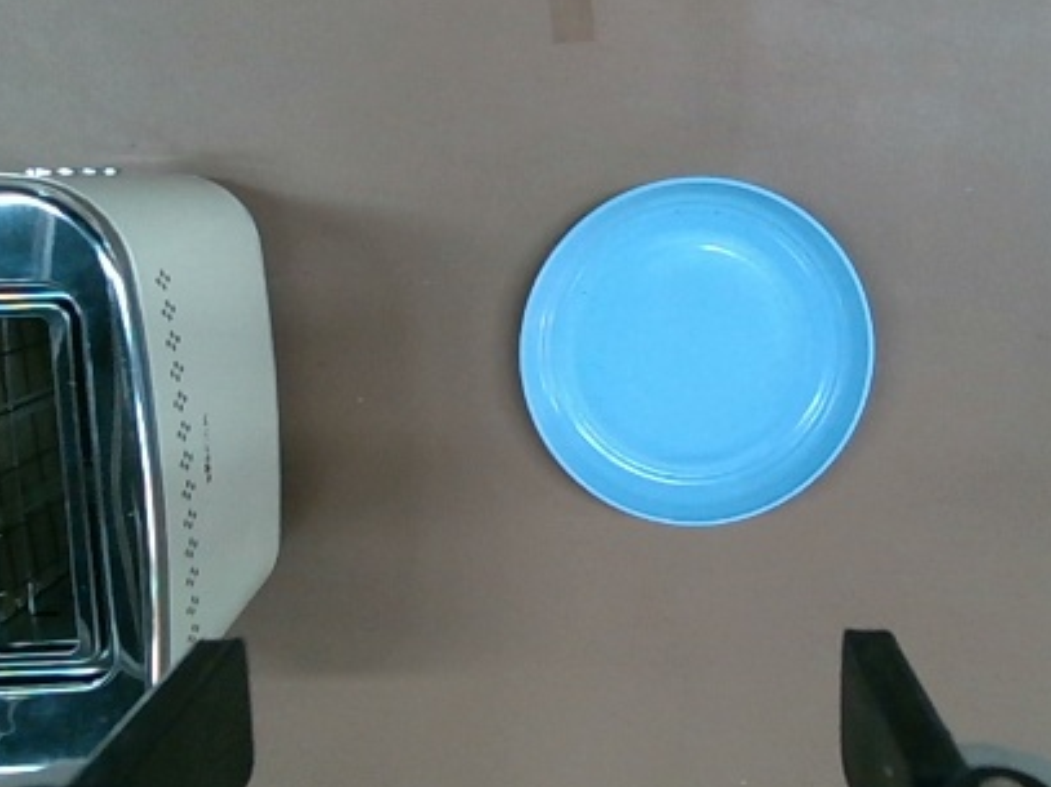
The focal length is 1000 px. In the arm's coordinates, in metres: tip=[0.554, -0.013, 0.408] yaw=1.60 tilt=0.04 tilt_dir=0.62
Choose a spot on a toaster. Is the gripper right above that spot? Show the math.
Toaster: pixel (76, 308)
Going straight down, the gripper lands at: (579, 300)
Error right in the picture ~ -0.193 m
Error up in the picture ~ 0.027 m
Picture right, in the arm's axes = (cos(yaw), sin(yaw)) = (cos(1.60), sin(1.60)) = (-0.029, 1.000)
Picture up, in the arm's axes = (-sin(yaw), cos(yaw)) = (-1.000, -0.029)
Move = error right * picture right + error up * picture up = -0.193 * (-0.029, 1.000) + 0.027 * (-1.000, -0.029) = (-0.021, -0.194) m
New position = tip + move = (0.554, -0.013) + (-0.021, -0.194) = (0.533, -0.207) m
Distance to move = sqrt((-0.021)**2 + (-0.194)**2) = 0.195 m
Lined up (within 0.02 m)? 0.195 >= 0.02, so no
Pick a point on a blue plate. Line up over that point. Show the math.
Blue plate: pixel (695, 331)
Going straight down, the gripper lands at: (579, 300)
Error right in the picture ~ 0.066 m
Error up in the picture ~ -0.020 m
Picture right, in the arm's axes = (cos(yaw), sin(yaw)) = (cos(1.60), sin(1.60)) = (-0.029, 1.000)
Picture up, in the arm's axes = (-sin(yaw), cos(yaw)) = (-1.000, -0.029)
Move = error right * picture right + error up * picture up = 0.066 * (-0.029, 1.000) + (-0.020) * (-1.000, -0.029) = (0.018, 0.067) m
New position = tip + move = (0.554, -0.013) + (0.018, 0.067) = (0.572, 0.054) m
Distance to move = sqrt(0.018**2 + 0.067**2) = 0.069 m
Lined up already (within 0.02 m)? 0.069 >= 0.02, so no
